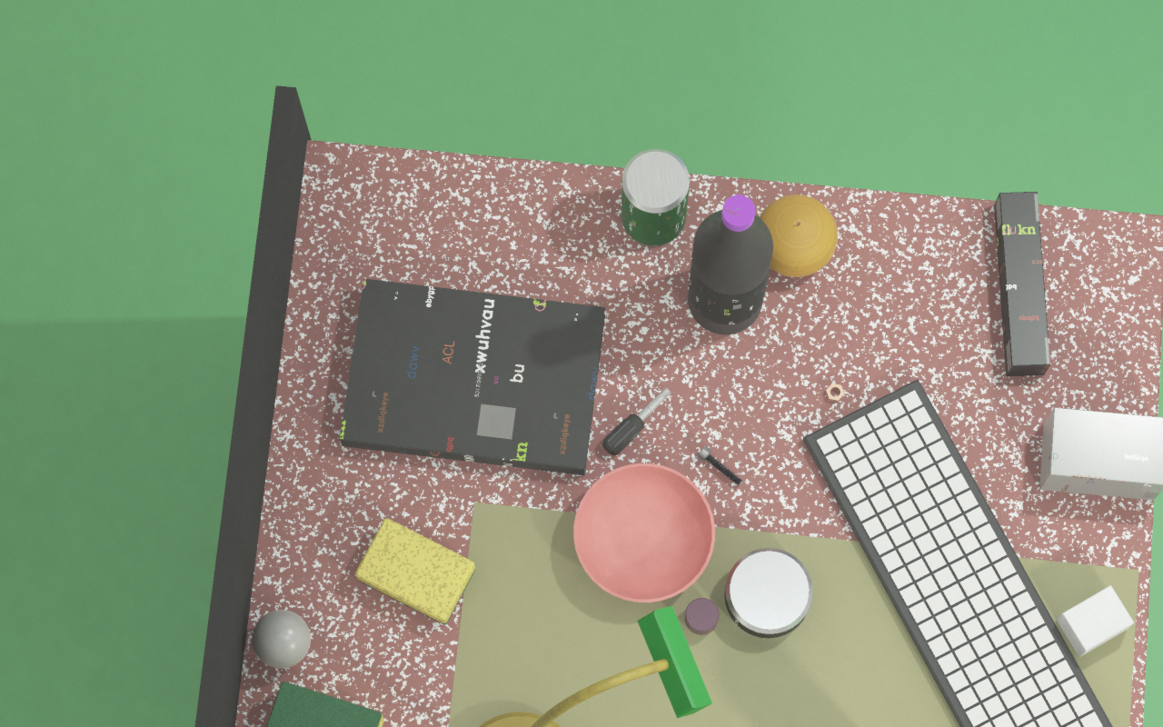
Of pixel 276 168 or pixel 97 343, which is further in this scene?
pixel 97 343

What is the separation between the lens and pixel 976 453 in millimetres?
2967

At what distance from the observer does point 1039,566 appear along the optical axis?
2.938 m

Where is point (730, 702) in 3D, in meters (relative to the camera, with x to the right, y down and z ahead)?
(0.146, 0.331, 2.907)

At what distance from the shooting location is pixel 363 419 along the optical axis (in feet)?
9.675

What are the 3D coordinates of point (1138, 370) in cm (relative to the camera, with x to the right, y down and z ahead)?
(55.9, 0.7, 298.7)

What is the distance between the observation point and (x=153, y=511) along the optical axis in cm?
370.1

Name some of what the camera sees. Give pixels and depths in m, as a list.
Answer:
- bottle (730, 267): 2.799 m
- block (1095, 621): 2.882 m

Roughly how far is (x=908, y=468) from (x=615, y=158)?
98.0 cm

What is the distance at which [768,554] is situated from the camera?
9.539 ft

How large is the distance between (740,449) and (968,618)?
11.04 inches

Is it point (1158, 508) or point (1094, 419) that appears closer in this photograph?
point (1094, 419)

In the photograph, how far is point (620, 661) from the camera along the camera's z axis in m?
2.918

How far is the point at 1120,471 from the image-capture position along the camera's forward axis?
2.888 metres

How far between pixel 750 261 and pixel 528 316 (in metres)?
0.280

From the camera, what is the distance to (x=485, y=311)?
2976mm

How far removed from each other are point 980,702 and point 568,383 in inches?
20.10
